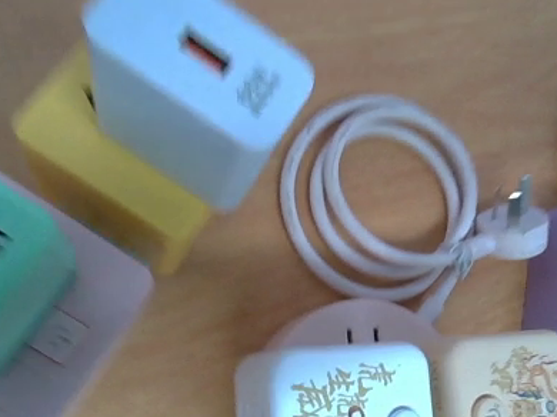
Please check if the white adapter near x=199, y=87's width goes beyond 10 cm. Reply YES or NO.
NO
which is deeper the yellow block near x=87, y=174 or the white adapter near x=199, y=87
the yellow block
